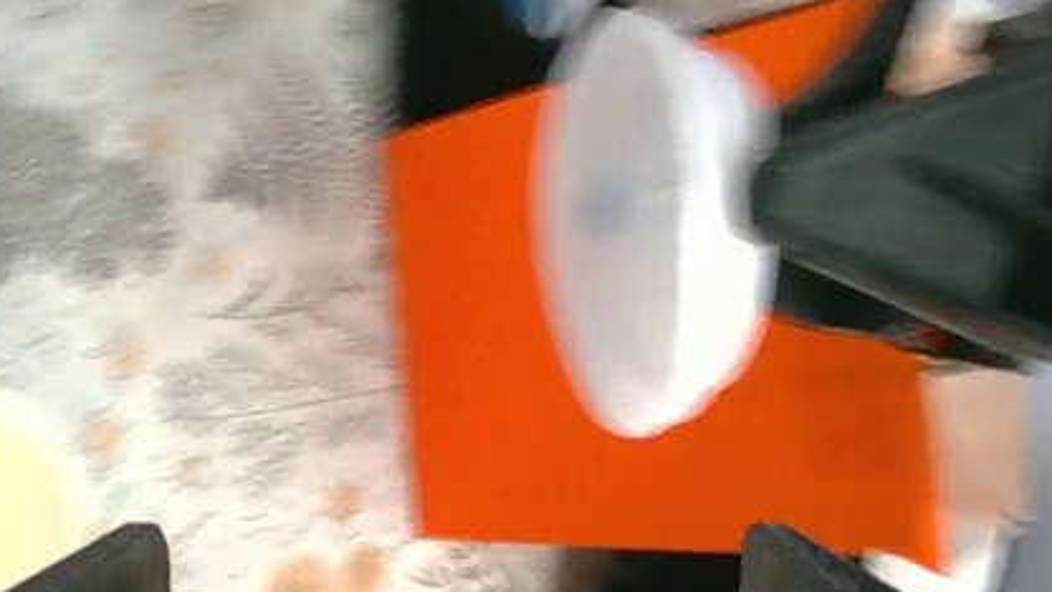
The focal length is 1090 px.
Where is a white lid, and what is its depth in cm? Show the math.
Position in the image: (661, 130)
Opposite edges: (651, 18), (658, 433)
Apparent size = √((658 − 651)² + (433 − 18)²) = 415 px
Actual size ≈ 8.7 cm
Depth = focal length × actual size ÷ apparent size = 1090 × 8.7 ÷ 415 = 22.9 cm
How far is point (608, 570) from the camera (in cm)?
63.3
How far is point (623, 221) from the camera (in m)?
0.23
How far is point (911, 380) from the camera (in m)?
0.40
